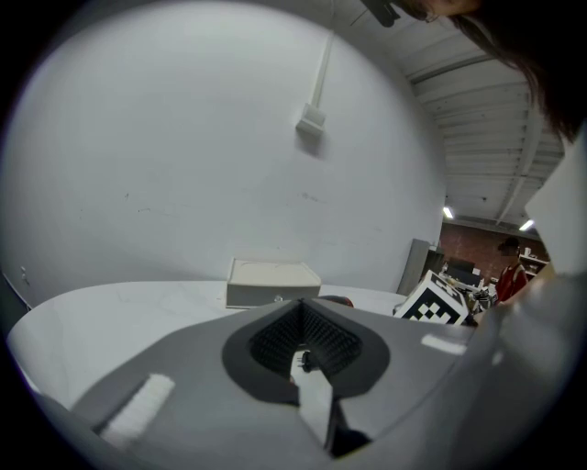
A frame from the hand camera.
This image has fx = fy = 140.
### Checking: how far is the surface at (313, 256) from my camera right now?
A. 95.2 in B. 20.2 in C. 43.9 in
B. 20.2 in

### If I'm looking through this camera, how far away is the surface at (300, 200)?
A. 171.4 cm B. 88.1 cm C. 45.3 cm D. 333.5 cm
C. 45.3 cm

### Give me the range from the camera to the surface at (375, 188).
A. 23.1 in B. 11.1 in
A. 23.1 in

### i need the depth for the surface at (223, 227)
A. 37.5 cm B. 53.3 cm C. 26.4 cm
A. 37.5 cm

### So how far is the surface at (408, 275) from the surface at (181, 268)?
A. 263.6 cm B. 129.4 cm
B. 129.4 cm

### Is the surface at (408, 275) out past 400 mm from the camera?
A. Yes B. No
A. Yes

